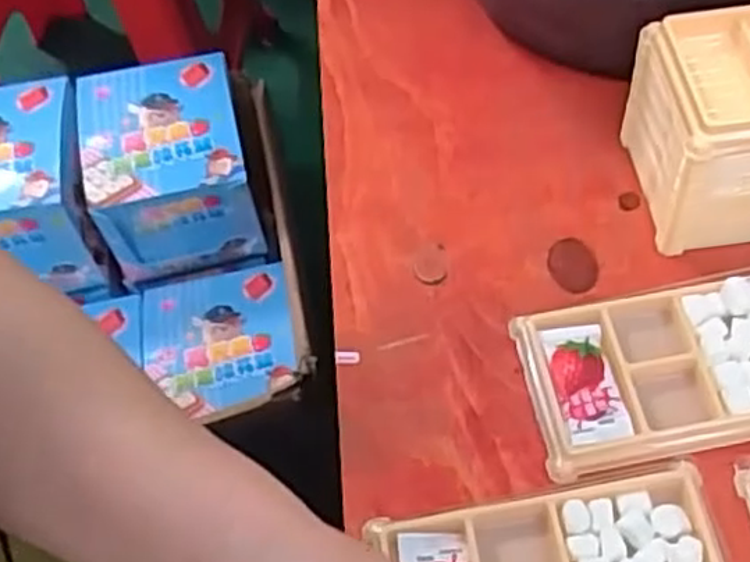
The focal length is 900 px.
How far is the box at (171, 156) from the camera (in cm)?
90.1
